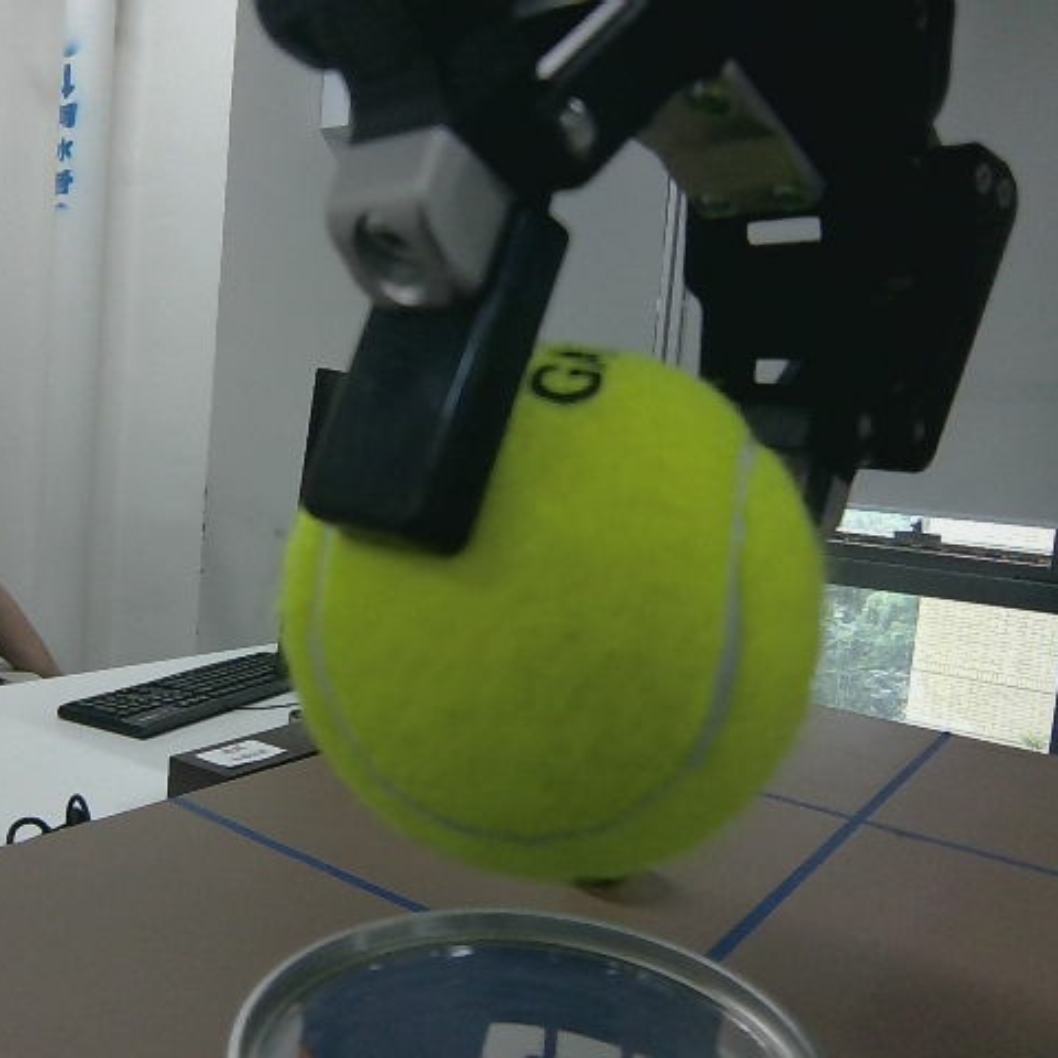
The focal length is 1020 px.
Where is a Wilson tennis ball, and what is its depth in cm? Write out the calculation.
Position in the image: (565, 695)
Edge pixels: (345, 782), (790, 481)
Apparent size = sqrt((790 - 345)^2 + (782 - 481)^2) = 537 px
True size ≈ 7.0 cm
Depth = focal length * true size / apparent size = 1020 * 7.0 / 537 = 13.3 cm
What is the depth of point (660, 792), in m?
0.129
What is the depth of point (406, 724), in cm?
13.0
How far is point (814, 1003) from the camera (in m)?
0.558
